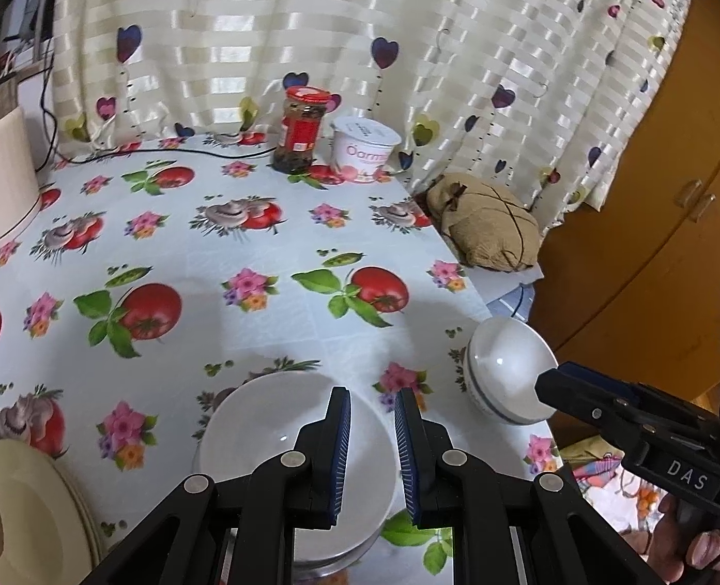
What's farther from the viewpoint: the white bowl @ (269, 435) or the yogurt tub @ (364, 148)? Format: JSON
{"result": "yogurt tub"}
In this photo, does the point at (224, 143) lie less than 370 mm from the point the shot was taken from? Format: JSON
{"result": false}
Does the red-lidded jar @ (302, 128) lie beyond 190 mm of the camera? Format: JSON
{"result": true}
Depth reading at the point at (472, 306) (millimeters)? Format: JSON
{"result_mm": 376}
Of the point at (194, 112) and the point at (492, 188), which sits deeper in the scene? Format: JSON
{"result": "point at (492, 188)"}
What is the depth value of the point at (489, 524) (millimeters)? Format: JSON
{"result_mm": 49}
